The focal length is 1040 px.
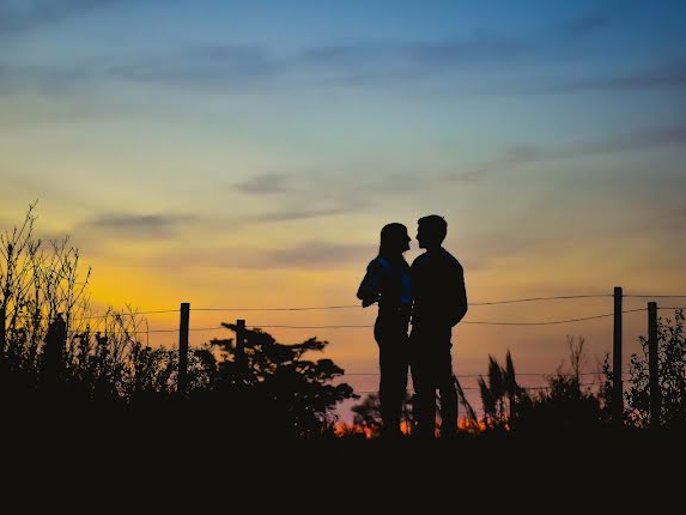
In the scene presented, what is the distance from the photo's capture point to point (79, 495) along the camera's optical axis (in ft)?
19.4

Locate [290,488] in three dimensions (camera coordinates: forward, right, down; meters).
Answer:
(7.17, -0.36, 1.59)

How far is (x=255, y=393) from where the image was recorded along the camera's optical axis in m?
11.2

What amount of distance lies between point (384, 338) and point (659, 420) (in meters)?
4.51

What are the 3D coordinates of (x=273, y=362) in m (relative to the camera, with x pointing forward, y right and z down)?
(21.39, -1.43, 2.16)

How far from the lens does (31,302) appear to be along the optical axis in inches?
382

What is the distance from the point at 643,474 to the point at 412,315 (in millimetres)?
3411

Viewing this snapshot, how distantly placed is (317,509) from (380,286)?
170 inches

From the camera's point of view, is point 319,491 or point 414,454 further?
point 414,454

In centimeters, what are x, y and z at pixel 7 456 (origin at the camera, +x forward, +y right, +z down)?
(619, -202, 120)

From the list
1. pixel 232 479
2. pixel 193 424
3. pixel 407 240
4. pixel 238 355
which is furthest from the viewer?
pixel 238 355

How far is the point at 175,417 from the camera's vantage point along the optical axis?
9.02 m

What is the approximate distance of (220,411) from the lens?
10009 millimetres

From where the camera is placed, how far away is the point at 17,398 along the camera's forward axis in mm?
7525

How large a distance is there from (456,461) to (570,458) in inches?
38.6

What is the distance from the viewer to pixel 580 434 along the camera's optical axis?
36.9ft

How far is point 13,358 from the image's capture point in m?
9.04

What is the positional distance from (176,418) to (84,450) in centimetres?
227

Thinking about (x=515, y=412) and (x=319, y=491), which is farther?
(x=515, y=412)

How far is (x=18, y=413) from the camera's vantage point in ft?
23.3

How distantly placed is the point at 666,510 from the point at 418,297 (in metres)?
4.41

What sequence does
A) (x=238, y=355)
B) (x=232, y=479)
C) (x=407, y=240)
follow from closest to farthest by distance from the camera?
(x=232, y=479), (x=407, y=240), (x=238, y=355)
